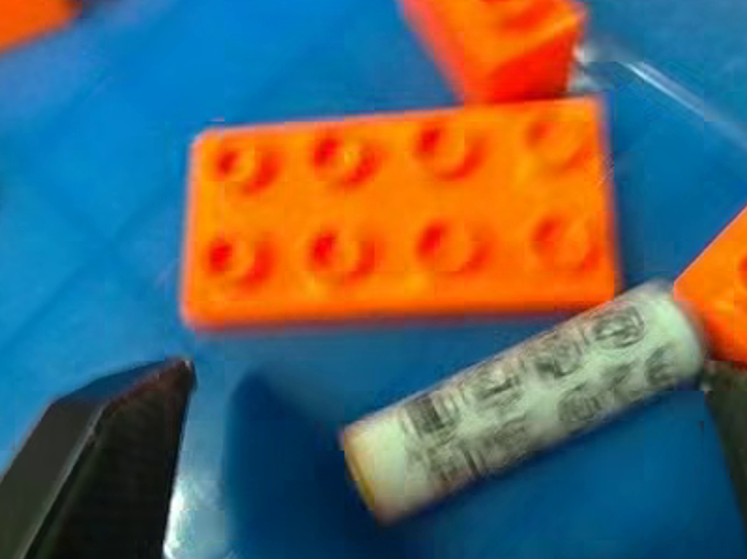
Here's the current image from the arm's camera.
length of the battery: 0.049 metres.
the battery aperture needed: 0.014 metres.
